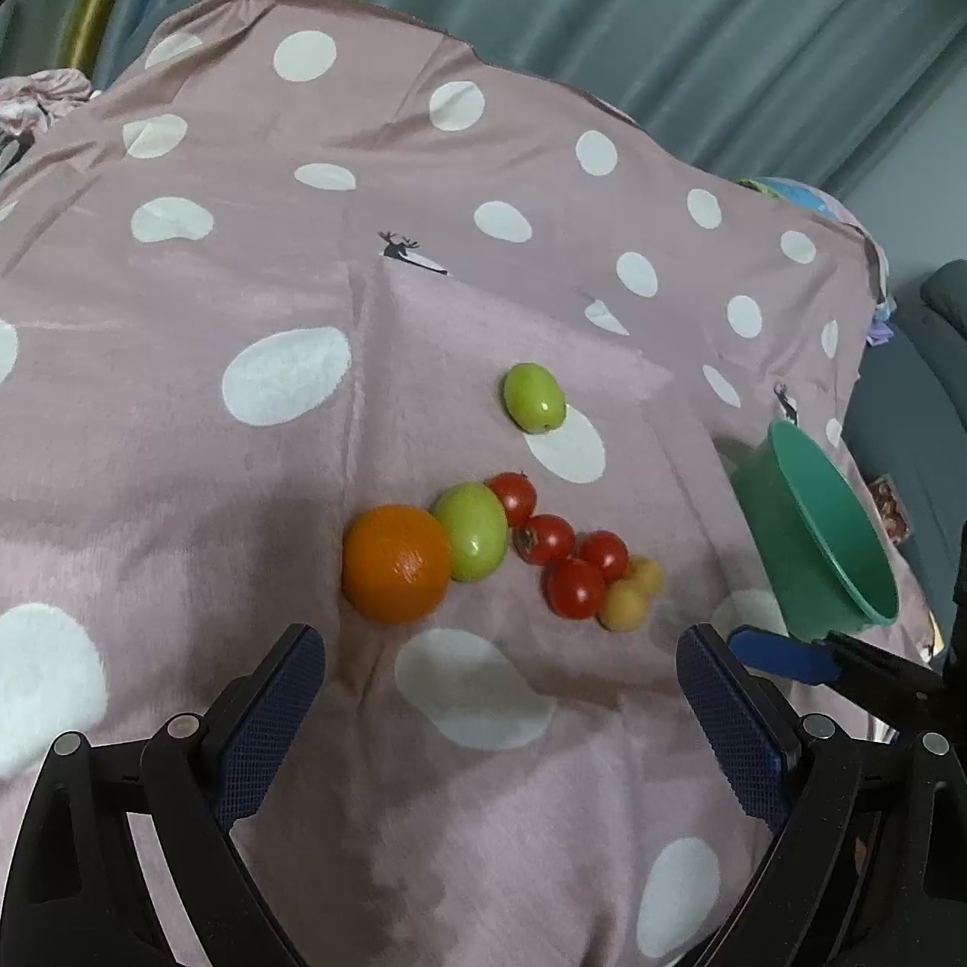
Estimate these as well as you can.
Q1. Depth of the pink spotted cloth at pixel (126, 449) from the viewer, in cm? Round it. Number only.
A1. 16

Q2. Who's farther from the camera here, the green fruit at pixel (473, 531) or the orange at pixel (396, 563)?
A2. green fruit

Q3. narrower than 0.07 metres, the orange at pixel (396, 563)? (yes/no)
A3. yes

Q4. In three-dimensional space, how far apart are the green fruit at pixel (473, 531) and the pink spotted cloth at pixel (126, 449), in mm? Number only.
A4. 162

